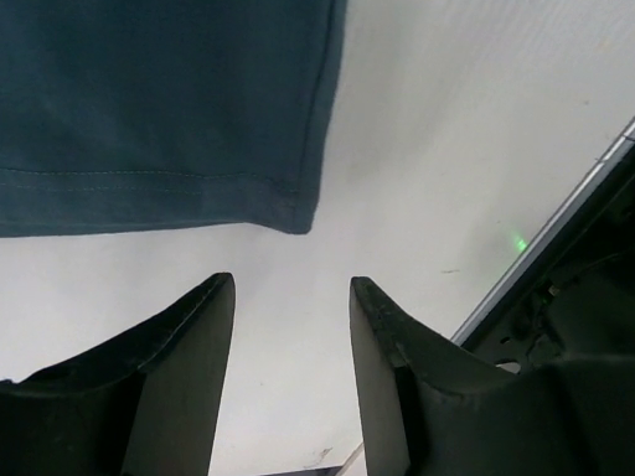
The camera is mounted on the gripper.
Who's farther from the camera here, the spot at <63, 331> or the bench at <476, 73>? The spot at <63, 331> is deeper.
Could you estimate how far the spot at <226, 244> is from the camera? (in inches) That's 7.2 inches.
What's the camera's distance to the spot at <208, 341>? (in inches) It's about 4.6 inches away.
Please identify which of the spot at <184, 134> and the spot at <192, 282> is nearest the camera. The spot at <184, 134> is closer.
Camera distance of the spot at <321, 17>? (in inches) Somewhere near 5.1 inches.
